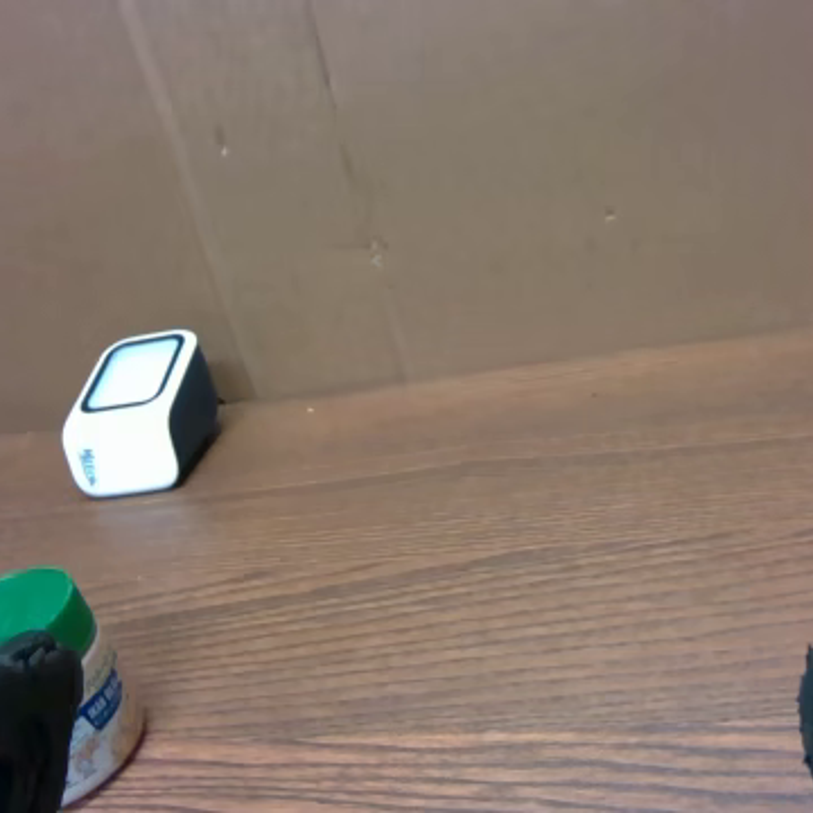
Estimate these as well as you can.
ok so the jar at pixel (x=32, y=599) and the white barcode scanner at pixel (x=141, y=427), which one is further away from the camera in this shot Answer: white barcode scanner
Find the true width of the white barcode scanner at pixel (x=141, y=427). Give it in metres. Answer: 0.120
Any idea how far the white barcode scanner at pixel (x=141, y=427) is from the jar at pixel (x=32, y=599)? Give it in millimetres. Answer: 246
